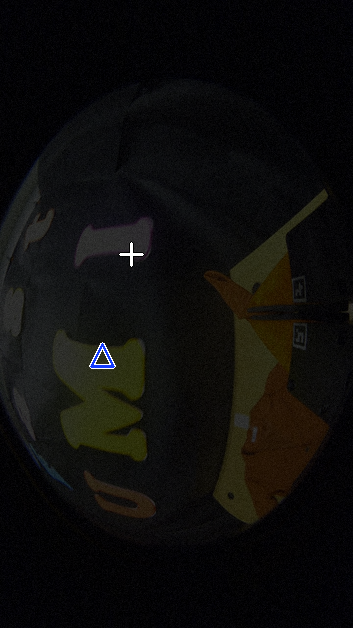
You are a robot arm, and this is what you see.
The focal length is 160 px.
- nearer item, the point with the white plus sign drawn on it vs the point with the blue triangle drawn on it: The point with the blue triangle drawn on it.
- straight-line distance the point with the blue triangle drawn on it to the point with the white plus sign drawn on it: 0.293 meters.
